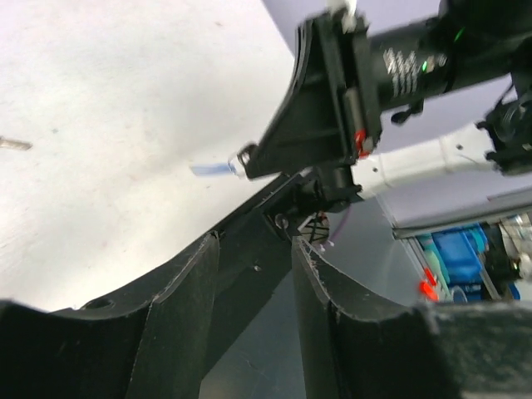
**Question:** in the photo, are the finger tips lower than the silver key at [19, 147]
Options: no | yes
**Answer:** yes

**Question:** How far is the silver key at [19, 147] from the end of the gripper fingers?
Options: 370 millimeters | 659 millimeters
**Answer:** 370 millimeters

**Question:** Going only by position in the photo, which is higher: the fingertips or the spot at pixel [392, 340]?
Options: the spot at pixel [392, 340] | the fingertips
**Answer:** the fingertips

